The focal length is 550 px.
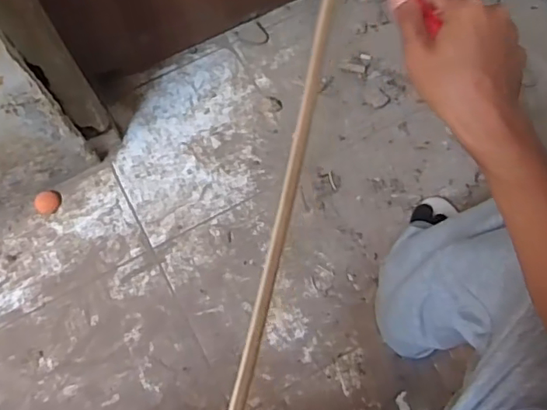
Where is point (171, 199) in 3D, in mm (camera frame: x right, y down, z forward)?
(-174, -9, 947)

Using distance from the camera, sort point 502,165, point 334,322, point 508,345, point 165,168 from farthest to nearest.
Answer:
point 165,168 > point 334,322 > point 508,345 > point 502,165

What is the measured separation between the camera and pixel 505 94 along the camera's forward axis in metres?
0.40

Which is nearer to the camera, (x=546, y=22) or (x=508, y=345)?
(x=508, y=345)

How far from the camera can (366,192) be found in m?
0.94

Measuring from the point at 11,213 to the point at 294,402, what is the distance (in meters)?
0.56

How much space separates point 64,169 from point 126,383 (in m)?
0.36

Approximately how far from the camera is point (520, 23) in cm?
108.9

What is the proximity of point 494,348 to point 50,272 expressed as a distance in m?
0.71

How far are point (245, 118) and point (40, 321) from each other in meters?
0.48

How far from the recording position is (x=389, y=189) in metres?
0.94

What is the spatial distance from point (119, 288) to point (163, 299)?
0.07m

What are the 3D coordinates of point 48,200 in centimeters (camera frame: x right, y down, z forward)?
(-38.2, -0.8, 94.8)

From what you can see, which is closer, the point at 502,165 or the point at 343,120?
the point at 502,165

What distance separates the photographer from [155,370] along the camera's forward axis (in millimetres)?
857

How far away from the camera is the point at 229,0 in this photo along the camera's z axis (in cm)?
98.2

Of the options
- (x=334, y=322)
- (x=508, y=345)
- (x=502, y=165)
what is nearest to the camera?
(x=502, y=165)

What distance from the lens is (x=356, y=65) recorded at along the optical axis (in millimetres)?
1031

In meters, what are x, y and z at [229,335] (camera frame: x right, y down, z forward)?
(-0.068, 0.203, 0.866)

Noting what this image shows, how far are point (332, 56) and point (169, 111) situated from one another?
32.4 centimetres

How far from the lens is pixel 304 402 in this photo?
0.83m

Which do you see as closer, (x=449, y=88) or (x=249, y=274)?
(x=449, y=88)

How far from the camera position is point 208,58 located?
104.2cm
